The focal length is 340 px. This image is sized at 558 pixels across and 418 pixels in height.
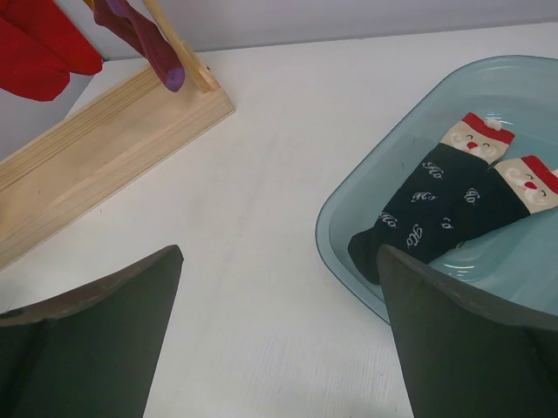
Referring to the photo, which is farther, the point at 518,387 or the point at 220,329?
the point at 220,329

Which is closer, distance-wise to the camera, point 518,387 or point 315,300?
point 518,387

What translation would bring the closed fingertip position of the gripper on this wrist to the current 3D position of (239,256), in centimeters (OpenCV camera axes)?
(-5.7, 4.4, 33.7)

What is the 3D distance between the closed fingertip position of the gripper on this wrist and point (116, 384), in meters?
0.08

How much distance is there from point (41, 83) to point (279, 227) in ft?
1.31

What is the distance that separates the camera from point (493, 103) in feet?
1.46

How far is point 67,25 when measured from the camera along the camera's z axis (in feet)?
1.53

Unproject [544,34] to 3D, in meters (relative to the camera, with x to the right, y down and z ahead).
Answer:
(0.417, -0.283, 0.532)

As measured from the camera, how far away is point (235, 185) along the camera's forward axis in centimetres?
55.5

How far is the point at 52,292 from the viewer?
1.840 feet

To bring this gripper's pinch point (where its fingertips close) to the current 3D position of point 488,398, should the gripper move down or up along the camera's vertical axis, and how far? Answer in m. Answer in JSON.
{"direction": "down", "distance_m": 0.022}

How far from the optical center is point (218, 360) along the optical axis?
42.2cm

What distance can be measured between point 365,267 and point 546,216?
20.8 cm

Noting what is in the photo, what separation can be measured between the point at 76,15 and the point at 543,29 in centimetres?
98.6

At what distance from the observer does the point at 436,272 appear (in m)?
0.11

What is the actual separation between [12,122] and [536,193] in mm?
1012

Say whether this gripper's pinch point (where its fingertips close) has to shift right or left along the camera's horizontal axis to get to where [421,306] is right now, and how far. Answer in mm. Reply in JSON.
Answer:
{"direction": "right", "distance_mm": 45}

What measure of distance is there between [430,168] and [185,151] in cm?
42.1

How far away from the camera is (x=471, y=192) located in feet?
1.34

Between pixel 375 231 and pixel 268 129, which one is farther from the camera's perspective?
pixel 268 129

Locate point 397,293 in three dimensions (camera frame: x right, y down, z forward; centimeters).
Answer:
(4.4, 3.0, 12.6)

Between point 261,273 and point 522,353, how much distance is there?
41.2 centimetres

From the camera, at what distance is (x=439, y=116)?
1.492 feet

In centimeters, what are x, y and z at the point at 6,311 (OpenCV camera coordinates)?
(-46.3, 16.6, 57.1)

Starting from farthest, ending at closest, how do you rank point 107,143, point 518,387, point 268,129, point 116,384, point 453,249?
point 107,143 > point 268,129 > point 453,249 > point 116,384 > point 518,387

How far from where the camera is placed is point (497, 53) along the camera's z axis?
1.762ft

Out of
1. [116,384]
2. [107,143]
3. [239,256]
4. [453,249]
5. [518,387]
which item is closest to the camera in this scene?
[518,387]
